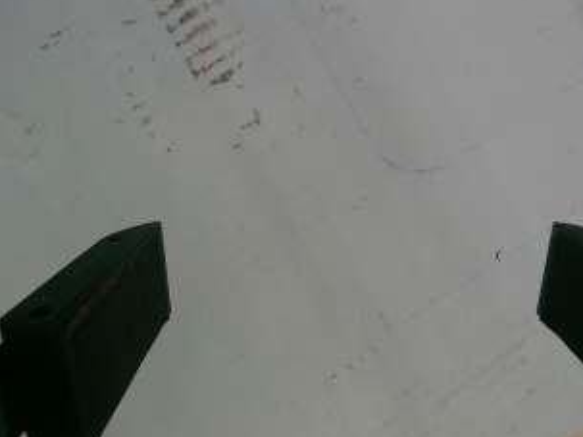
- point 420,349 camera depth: 0.26 m
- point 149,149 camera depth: 0.26 m
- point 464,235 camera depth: 0.26 m
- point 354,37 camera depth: 0.27 m
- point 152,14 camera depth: 0.26 m
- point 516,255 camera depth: 0.26 m
